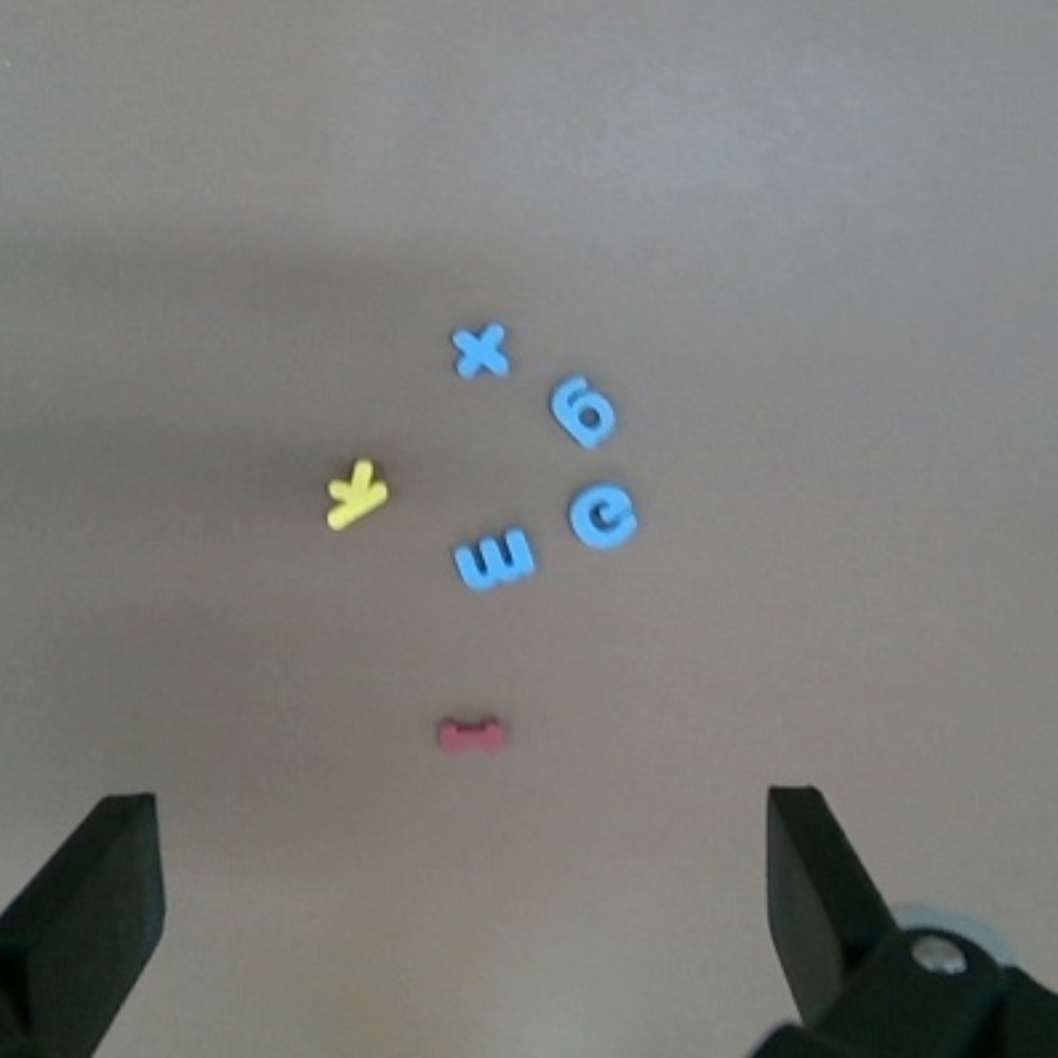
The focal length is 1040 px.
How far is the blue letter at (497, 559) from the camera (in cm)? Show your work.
Real span ≈ 3.8 cm
Opposite edges: (458, 572), (529, 549)
Apparent span = √((529 − 458)² + (572 − 549)²) = 75 px
Distance from the camera = focal length × real span ÷ apparent span = 1040 × 3.8 ÷ 75 = 52.7 cm
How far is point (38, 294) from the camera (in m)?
0.49
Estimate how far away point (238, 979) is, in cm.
58.2
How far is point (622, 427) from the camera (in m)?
0.52
